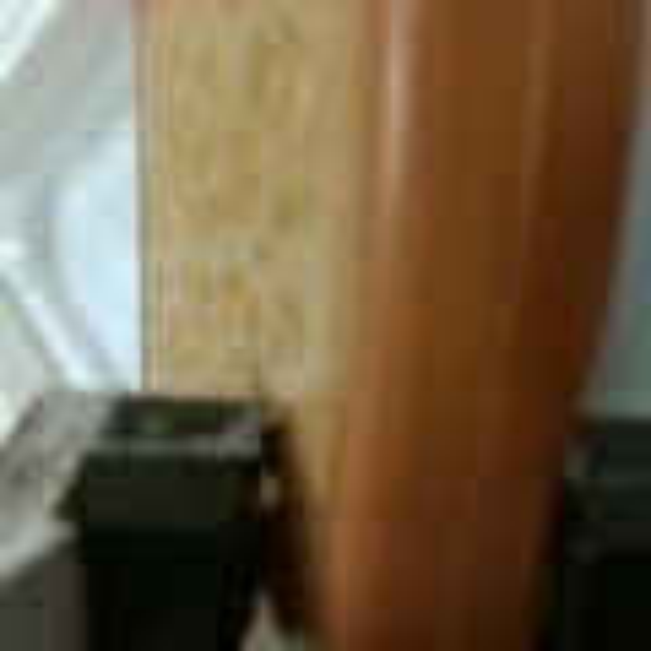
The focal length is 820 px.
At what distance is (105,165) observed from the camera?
0.135 meters

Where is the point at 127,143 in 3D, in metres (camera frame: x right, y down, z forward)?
(-0.035, -0.033, 0.130)

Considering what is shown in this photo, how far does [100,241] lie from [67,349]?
19 mm

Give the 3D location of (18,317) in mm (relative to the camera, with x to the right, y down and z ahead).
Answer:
(-57, -6, 141)

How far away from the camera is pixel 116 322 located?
0.138 meters

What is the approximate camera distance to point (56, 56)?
4.83 inches

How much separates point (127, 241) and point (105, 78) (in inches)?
0.97

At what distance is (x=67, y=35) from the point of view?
0.119m

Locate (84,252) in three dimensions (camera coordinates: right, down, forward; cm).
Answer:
(-4.6, -1.7, 14.3)

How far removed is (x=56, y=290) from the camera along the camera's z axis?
14.7cm

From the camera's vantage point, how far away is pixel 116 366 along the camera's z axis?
0.139 meters

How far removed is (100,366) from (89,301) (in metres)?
0.012

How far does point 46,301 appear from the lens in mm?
145

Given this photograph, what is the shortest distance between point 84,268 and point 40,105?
0.027m

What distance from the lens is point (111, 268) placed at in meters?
0.137

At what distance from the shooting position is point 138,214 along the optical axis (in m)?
0.130
